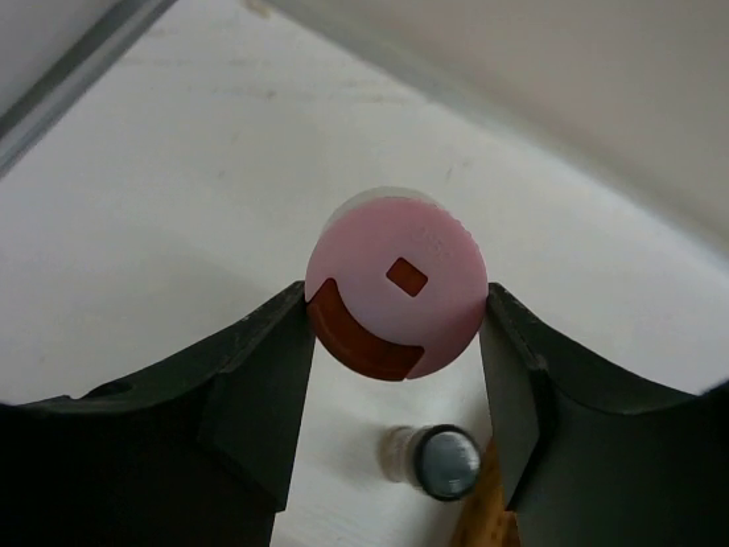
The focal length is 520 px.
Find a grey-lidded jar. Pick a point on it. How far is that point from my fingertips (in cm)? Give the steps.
Where the fingertips would meet: at (396, 294), depth: about 14.9 cm
Grey-lidded jar: at (432, 457), depth: about 29.2 cm
Forward = object depth - fingertip depth = 29.2 - 14.9 = 14.3 cm
Right of the fingertips: about 1.6 cm
Down from the fingertips: about 10.9 cm
Straight-line distance = sqrt(forward^2 + right^2 + down^2) = sqrt(14.3^2 + 1.6^2 + 10.9^2) = 18.1 cm
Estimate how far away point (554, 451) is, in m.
0.074
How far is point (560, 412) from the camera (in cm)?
7.0
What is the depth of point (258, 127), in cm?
44.4
